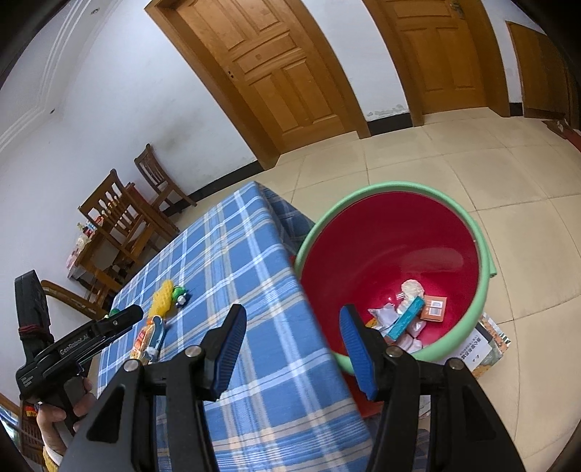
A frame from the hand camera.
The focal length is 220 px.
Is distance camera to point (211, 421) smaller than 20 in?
Yes.
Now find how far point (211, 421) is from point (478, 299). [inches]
10.9
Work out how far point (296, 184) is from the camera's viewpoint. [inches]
59.8
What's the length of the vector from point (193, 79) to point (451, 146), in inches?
76.7
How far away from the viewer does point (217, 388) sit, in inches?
2.6
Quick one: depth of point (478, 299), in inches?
5.5
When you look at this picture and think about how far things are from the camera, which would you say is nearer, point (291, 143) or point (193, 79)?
point (193, 79)
